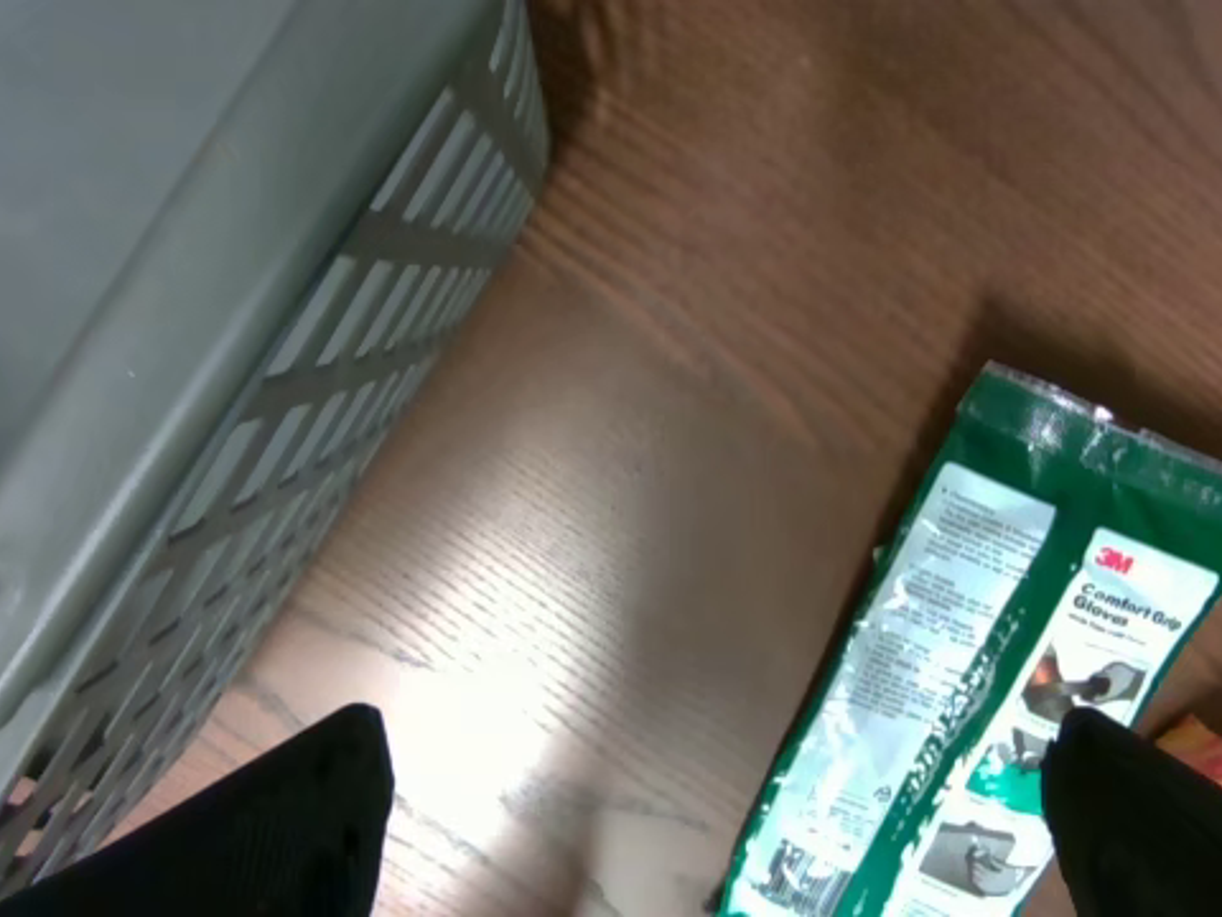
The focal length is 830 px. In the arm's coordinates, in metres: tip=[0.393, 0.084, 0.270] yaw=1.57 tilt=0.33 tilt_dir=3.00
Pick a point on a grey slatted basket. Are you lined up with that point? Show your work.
Grey slatted basket: at (75, 686)
Spot straight below the gripper: (680, 452)
Error right in the image ~ -0.123 m
Error up in the image ~ -0.022 m
Image right, in the arm's axes = (cos(yaw), sin(yaw)) = (cos(1.57), sin(1.57)) = (0.001, 1.000)
Image up, in the arm's axes = (-sin(yaw), cos(yaw)) = (-1.000, 0.001)
Move = error right * image right + error up * image up = -0.123 * (0.001, 1.000) + (-0.022) * (-1.000, 0.001) = (0.022, -0.123) m
Target = tip + move = (0.393, 0.084) + (0.022, -0.123) = (0.415, -0.039) m
Distance to move = sqrt(0.022**2 + (-0.123)**2) = 0.125 m
Lined up (within 0.02 m)? 0.125 >= 0.02, so no
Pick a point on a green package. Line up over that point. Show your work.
Green package: at (1080, 531)
Spot straight below the gripper: (680, 452)
Error right in the image ~ 0.166 m
Error up in the image ~ -0.027 m
Image right, in the arm's axes = (cos(yaw), sin(yaw)) = (cos(1.57), sin(1.57)) = (0.001, 1.000)
Image up, in the arm's axes = (-sin(yaw), cos(yaw)) = (-1.000, 0.001)
Move = error right * image right + error up * image up = 0.166 * (0.001, 1.000) + (-0.027) * (-1.000, 0.001) = (0.027, 0.166) m
Target = tip + move = (0.393, 0.084) + (0.027, 0.166) = (0.420, 0.250) m
Distance to move = sqrt(0.027**2 + 0.166**2) = 0.168 m
Already lined up (within 0.02 m)? 0.168 >= 0.02, so no
